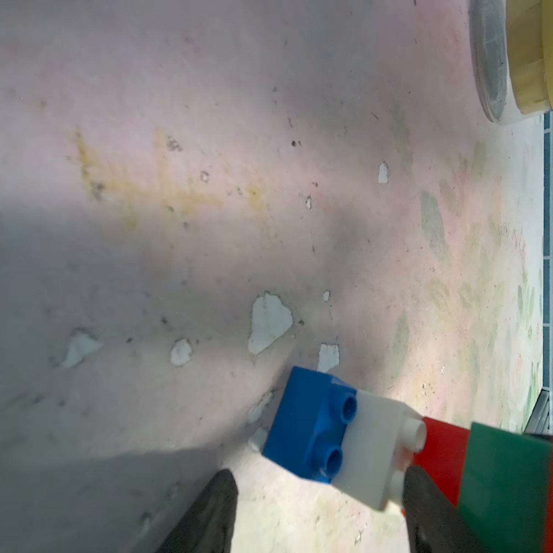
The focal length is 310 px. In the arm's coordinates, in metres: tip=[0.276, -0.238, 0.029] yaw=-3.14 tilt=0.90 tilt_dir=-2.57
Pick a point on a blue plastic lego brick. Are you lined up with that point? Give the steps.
Blue plastic lego brick: at (316, 408)
Where the gripper would land if it went straight down: (310, 467)
Offset right in the image ≈ 0.004 m
Offset up in the image ≈ 0.016 m
Image right, in the arm's axes = (cos(yaw), sin(yaw)) = (cos(-3.14), sin(-3.14)) = (-1.000, -0.002)
Image up, in the arm's axes = (-sin(yaw), cos(yaw)) = (0.002, -1.000)
Move = offset right × image right + offset up × image up = 0.004 × (-1.000, -0.002) + 0.016 × (0.002, -1.000) = (-0.004, -0.016) m
Target = tip + move = (0.276, -0.238) + (-0.004, -0.016) = (0.272, -0.254) m
Distance to move = √((-0.004)² + (-0.016)²) = 0.016 m
Lined up (within 0.02 m)? 0.016 < 0.02, so yes
